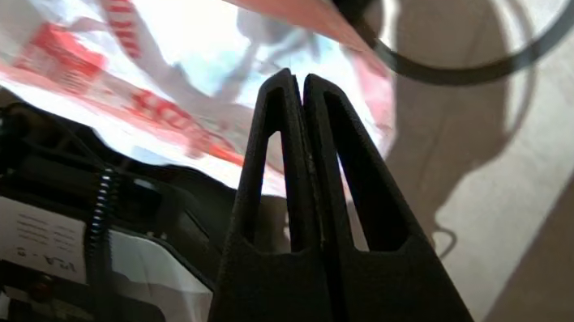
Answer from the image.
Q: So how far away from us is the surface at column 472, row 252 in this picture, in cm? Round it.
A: I'd say 76 cm.
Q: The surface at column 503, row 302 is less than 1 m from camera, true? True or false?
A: true
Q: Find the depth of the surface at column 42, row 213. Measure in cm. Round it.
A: Around 47 cm.
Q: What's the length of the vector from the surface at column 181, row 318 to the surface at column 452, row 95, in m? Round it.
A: Roughly 0.39 m.
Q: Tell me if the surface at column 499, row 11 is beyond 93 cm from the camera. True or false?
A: false
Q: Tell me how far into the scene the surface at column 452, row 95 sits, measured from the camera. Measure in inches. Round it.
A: I'd estimate 25 in.
